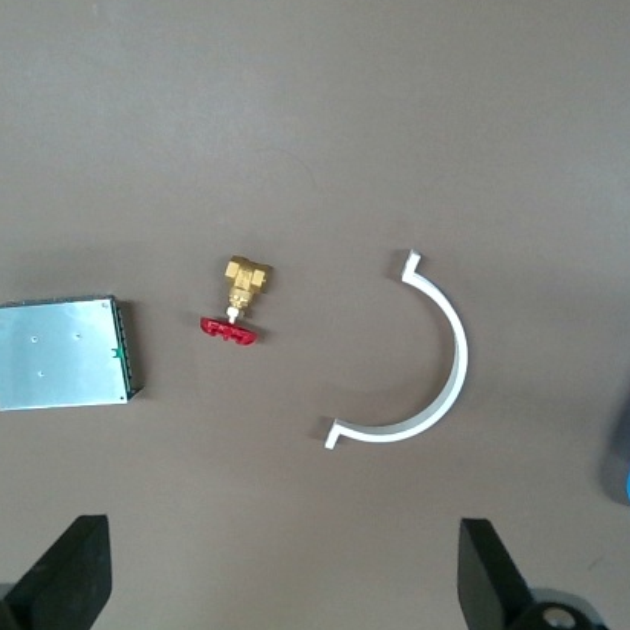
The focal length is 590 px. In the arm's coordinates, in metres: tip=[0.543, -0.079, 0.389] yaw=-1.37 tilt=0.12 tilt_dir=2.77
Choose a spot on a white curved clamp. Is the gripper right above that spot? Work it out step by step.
White curved clamp: at (393, 433)
Going straight down, the gripper lands at: (338, 311)
Offset right in the image ~ 0.051 m
Offset up in the image ~ -0.111 m
Image right, in the arm's axes = (cos(yaw), sin(yaw)) = (cos(-1.37), sin(-1.37)) = (0.199, -0.980)
Image up, in the arm's axes = (-sin(yaw), cos(yaw)) = (0.980, 0.199)
Move = offset right * image right + offset up * image up = 0.051 * (0.199, -0.980) + (-0.111) * (0.980, 0.199) = (-0.099, -0.072) m
Goal = tip + move = (0.543, -0.079) + (-0.099, -0.072) = (0.444, -0.151) m
Length of the move = sqrt((-0.099)**2 + (-0.072)**2) = 0.122 m
Lined up (within 0.02 m)? 0.122 >= 0.02, so no
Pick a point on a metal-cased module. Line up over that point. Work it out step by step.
Metal-cased module: at (57, 350)
Going straight down, the gripper lands at: (338, 311)
Offset right in the image ~ -0.257 m
Offset up in the image ~ -0.028 m
Image right, in the arm's axes = (cos(yaw), sin(yaw)) = (cos(-1.37), sin(-1.37)) = (0.199, -0.980)
Image up, in the arm's axes = (-sin(yaw), cos(yaw)) = (0.980, 0.199)
Move = offset right * image right + offset up * image up = -0.257 * (0.199, -0.980) + (-0.028) * (0.980, 0.199) = (-0.079, 0.246) m
Goal = tip + move = (0.543, -0.079) + (-0.079, 0.246) = (0.464, 0.167) m
Length of the move = sqrt((-0.079)**2 + 0.246**2) = 0.258 m
Lined up to begin with (within 0.02 m)? 0.258 >= 0.02, so no
